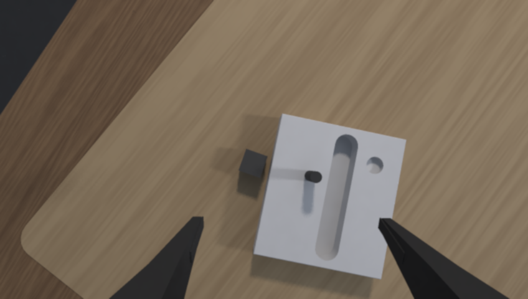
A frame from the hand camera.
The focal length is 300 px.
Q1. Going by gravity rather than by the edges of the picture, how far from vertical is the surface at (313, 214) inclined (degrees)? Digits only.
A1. 90

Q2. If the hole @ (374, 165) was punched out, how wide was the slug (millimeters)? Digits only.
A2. 14

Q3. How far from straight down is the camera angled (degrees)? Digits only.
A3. 3

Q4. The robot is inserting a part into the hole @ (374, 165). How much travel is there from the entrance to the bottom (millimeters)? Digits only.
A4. 5

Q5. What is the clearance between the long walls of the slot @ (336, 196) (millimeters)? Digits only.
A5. 19

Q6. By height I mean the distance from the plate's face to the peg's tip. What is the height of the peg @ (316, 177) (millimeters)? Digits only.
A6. 25

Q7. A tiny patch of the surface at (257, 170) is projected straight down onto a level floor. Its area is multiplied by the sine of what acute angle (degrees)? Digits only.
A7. 90

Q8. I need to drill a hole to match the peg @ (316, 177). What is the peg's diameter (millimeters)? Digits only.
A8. 9

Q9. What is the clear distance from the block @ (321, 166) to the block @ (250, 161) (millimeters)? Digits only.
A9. 4

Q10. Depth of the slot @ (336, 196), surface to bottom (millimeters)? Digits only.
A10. 15

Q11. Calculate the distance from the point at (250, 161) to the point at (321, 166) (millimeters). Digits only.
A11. 59

